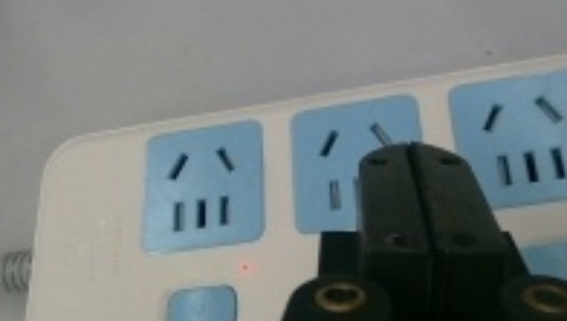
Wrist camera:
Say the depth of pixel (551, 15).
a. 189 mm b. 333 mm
a
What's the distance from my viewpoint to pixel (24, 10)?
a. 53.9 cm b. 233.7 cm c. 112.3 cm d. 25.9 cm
d
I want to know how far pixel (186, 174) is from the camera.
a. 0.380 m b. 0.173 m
b
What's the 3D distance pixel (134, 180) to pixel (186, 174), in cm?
1.5 cm
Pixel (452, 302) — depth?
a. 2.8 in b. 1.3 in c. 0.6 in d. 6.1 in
a
